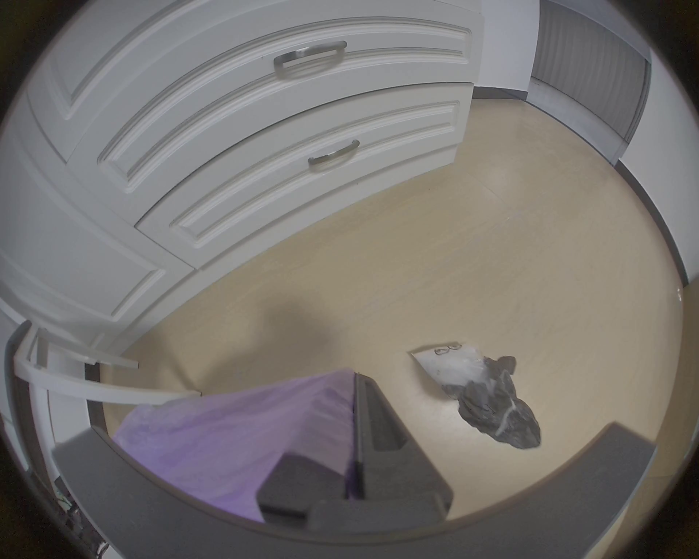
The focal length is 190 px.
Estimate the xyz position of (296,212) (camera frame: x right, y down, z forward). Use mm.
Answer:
(-124, -157, 418)

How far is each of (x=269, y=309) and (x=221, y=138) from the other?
33.8cm

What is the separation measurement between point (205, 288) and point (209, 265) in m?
0.10

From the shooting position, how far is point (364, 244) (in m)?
0.43

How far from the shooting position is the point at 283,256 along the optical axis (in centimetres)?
44.9

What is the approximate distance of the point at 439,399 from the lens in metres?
0.28

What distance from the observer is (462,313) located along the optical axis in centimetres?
32.9

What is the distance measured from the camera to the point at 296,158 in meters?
0.30

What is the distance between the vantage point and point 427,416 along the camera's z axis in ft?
0.88

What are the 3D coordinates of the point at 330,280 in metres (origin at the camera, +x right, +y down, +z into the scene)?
(-0.041, 0.001, 0.403)

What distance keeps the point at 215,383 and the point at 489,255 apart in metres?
0.69

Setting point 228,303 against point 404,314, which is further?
point 228,303

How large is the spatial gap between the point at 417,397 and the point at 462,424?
0.10 m

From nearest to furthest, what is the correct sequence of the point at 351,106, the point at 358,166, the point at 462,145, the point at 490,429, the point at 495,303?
1. the point at 490,429
2. the point at 351,106
3. the point at 495,303
4. the point at 358,166
5. the point at 462,145

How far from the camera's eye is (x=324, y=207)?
44.8cm

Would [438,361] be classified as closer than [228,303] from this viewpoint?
Yes

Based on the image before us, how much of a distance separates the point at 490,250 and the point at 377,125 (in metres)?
0.37

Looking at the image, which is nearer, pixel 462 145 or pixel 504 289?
pixel 504 289

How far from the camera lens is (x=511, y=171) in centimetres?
47.2

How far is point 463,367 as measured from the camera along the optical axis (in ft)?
0.76

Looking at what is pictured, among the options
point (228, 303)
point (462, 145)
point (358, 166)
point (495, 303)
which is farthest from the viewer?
point (462, 145)

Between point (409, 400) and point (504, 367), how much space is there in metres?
0.16

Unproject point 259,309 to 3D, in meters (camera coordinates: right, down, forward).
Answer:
(-0.206, 0.066, 0.402)
